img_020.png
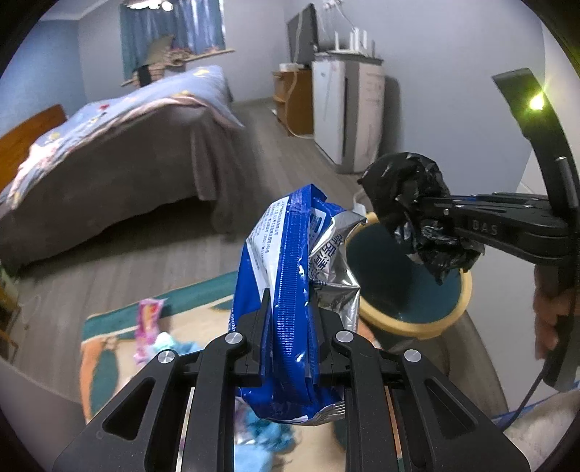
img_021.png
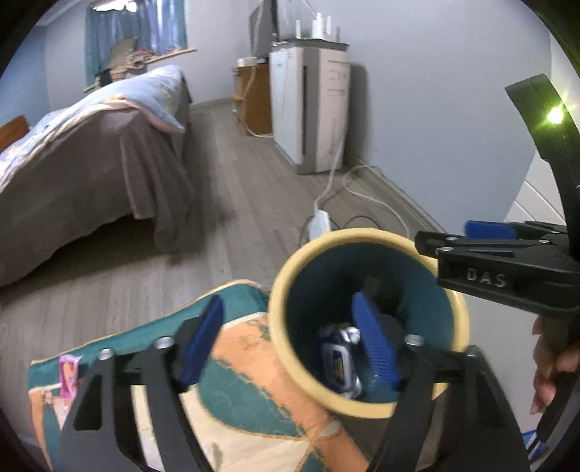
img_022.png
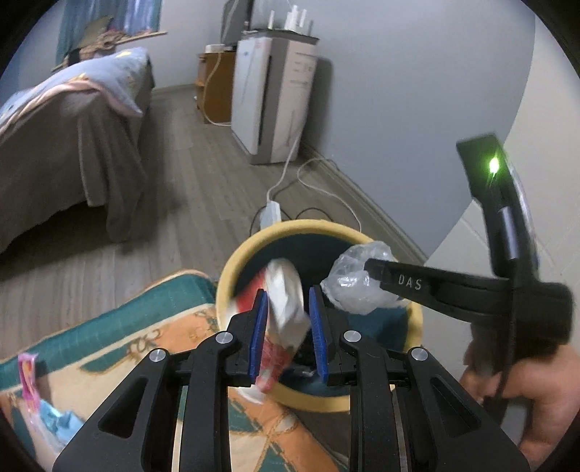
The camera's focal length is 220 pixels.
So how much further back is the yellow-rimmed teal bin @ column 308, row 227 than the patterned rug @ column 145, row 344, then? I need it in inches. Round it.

The additional distance from the camera to the yellow-rimmed teal bin @ column 308, row 227, beyond the patterned rug @ column 145, row 344, is 5 inches.

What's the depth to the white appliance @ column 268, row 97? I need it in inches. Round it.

Along the camera's viewing axis, the white appliance @ column 268, row 97 is 29 inches out.

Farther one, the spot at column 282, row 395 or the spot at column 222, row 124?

Between the spot at column 282, row 395 and the spot at column 222, row 124, the greater distance from the camera belongs to the spot at column 222, row 124.

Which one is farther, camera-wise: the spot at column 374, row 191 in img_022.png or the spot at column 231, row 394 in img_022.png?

In terms of distance to the camera, between the spot at column 374, row 191 in img_022.png and the spot at column 231, row 394 in img_022.png the larger belongs to the spot at column 374, row 191 in img_022.png.

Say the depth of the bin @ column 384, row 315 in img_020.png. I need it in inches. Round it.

The depth of the bin @ column 384, row 315 in img_020.png is 11 inches.

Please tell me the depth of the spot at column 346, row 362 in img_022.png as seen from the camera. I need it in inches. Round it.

Along the camera's viewing axis, the spot at column 346, row 362 in img_022.png is 3 inches out.

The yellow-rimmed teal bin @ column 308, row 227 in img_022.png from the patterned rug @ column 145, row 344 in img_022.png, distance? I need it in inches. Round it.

As the crow flies, the yellow-rimmed teal bin @ column 308, row 227 in img_022.png to the patterned rug @ column 145, row 344 in img_022.png is 10 inches.

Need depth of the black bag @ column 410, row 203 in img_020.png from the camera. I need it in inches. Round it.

The camera's distance to the black bag @ column 410, row 203 in img_020.png comes out to 7 inches.

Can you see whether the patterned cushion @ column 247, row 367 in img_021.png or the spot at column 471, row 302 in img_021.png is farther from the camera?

Given the patterned cushion @ column 247, row 367 in img_021.png and the spot at column 471, row 302 in img_021.png, the farther one from the lens is the spot at column 471, row 302 in img_021.png.

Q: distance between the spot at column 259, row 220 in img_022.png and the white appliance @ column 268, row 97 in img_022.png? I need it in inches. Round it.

The segment joining the spot at column 259, row 220 in img_022.png and the white appliance @ column 268, row 97 in img_022.png has a length of 19 inches.

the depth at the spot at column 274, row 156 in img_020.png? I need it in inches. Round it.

The z-distance from the camera to the spot at column 274, row 156 in img_020.png is 49 inches.

